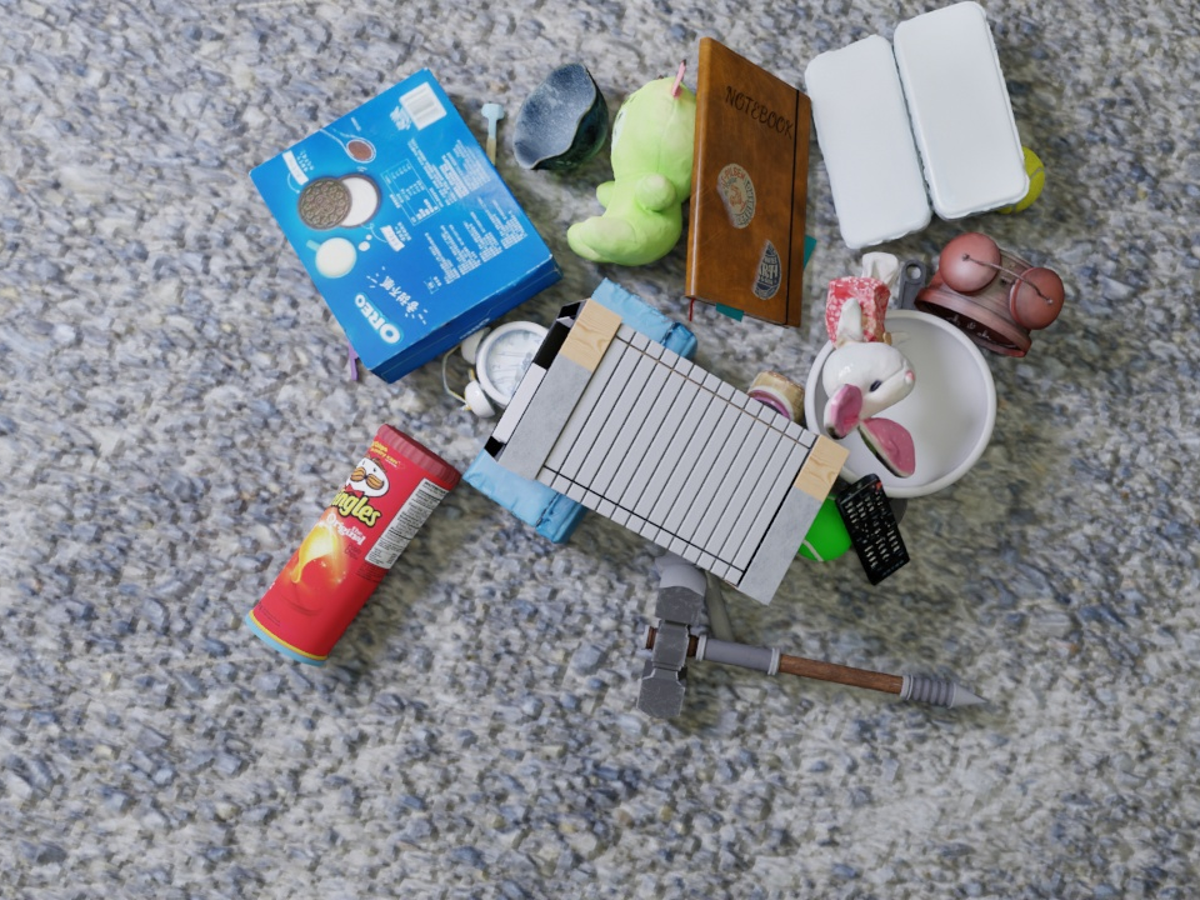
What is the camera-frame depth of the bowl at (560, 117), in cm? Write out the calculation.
Opposite edges: (561, 65), (560, 171)
Physical size parallel to the image plane ≈ 10.1 cm
Size in the image = sqrt((561 - 560)^2 + (171 - 65)^2) = 106 px
Focal length ≈ 1150 px
Depth = focal length * physical size / size in the image = 1150 * 10.1 / 106 = 109.6 cm
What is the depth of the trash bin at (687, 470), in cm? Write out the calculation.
Opposite edges: (525, 373), (812, 523)
Physical size parallel to the image plane ≈ 27.2 cm
Size in the image = sqrt((812 - 525)^2 + (523 - 373)^2) = 324 px
Depth = focal length * physical size / size in the image = 1150 * 27.2 / 324 = 96.5 cm
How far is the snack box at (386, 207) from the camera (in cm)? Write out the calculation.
Opposite edges: (340, 117), (470, 333)
Physical size parallel to the image plane ≈ 23.5 cm
Size in the image = sqrt((470 - 340)^2 + (333 - 117)^2) = 252 px
Depth = focal length * physical size / size in the image = 1150 * 23.5 / 252 = 107.2 cm
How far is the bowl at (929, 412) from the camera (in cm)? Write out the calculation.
Opposite edges: (803, 404), (997, 404)
Physical size parallel to the image plane ≈ 18.3 cm
Size in the image = 997 - 803 = 194 px
Depth = focal length * physical size / size in the image = 1150 * 18.3 / 194 = 108.5 cm
